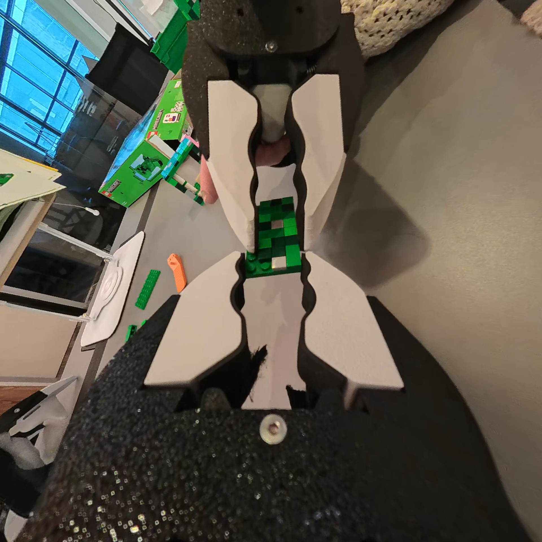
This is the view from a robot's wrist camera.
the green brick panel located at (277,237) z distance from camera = 14 cm.
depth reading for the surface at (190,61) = 12 cm.
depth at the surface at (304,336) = 8 cm.
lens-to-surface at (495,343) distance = 11 cm.
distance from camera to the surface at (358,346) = 7 cm.
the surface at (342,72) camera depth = 12 cm.
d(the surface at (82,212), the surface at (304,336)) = 416 cm.
